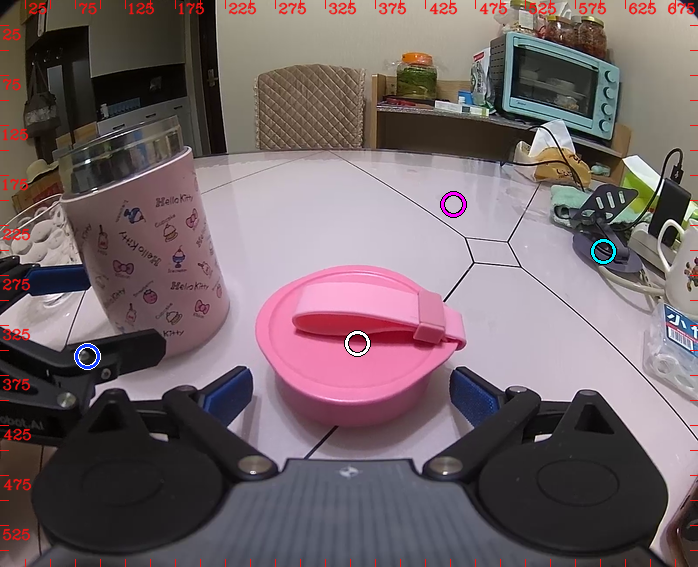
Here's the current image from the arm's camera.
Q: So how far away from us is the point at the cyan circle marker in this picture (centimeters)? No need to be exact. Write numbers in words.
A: Twenty-five centimetres
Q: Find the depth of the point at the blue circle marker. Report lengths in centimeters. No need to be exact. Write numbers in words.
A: Nine centimetres
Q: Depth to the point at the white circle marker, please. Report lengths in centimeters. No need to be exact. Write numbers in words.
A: Fourteen centimetres
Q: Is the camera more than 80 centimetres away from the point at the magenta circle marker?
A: No
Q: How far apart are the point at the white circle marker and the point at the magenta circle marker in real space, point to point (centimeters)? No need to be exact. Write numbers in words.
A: Twenty-seven centimetres
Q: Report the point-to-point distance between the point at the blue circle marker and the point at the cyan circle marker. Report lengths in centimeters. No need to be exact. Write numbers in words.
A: Thirty-nine centimetres
